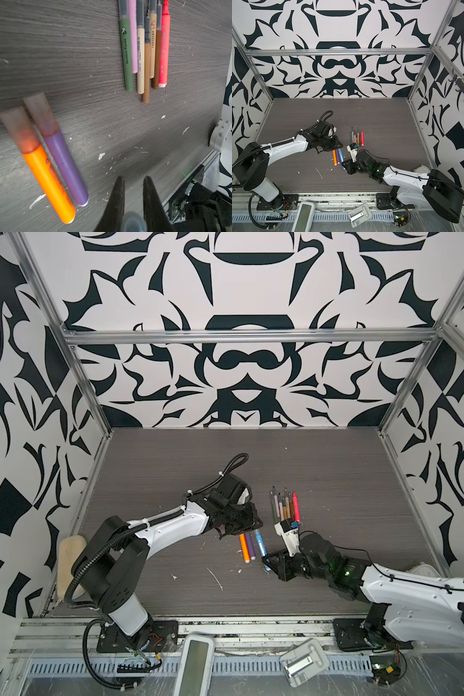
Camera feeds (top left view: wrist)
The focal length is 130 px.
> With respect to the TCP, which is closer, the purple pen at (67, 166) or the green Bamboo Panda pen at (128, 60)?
the purple pen
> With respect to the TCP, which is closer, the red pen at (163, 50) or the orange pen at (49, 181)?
the orange pen
